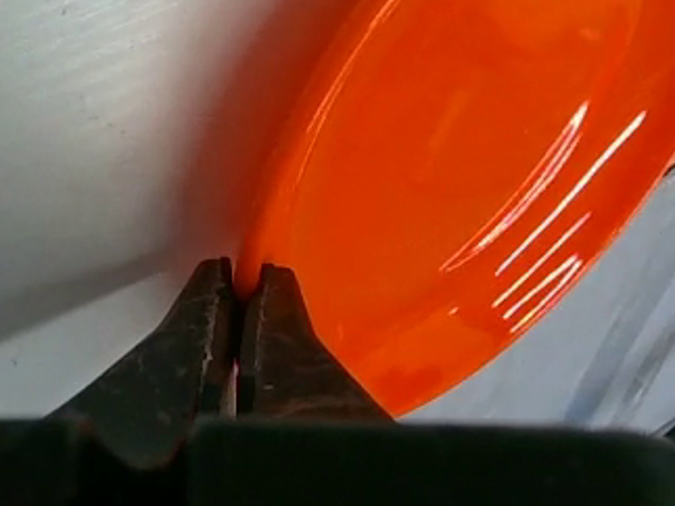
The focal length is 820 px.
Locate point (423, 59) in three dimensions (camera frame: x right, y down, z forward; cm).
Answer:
(1.6, -3.7, 15.6)

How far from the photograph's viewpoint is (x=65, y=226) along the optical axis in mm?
131

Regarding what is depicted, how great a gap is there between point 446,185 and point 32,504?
0.166m

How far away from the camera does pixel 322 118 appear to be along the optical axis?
12.6 centimetres

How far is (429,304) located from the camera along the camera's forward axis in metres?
0.223

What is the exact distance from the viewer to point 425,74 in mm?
160

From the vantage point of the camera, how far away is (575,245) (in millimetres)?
234

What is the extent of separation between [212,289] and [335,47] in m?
0.041

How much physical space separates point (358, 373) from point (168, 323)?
10.6 cm

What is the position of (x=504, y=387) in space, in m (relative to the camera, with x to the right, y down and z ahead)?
(0.069, 0.055, 0.351)

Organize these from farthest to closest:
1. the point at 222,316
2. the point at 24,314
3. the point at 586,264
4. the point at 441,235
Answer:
the point at 586,264 → the point at 441,235 → the point at 24,314 → the point at 222,316

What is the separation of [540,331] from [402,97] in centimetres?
19.0

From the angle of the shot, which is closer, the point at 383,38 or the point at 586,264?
the point at 383,38

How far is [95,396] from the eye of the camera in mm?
86

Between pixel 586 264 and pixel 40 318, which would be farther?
pixel 586 264

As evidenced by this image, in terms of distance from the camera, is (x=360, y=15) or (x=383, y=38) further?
(x=383, y=38)

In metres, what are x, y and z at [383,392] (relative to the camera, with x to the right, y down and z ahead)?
(0.011, 0.035, 0.215)

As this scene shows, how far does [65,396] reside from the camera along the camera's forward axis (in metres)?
0.161

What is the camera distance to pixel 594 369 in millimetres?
428

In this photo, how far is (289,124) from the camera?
0.127m

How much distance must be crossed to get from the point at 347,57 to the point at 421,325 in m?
0.114

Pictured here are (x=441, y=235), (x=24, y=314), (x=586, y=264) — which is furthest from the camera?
(x=586, y=264)

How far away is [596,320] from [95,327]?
0.270 metres
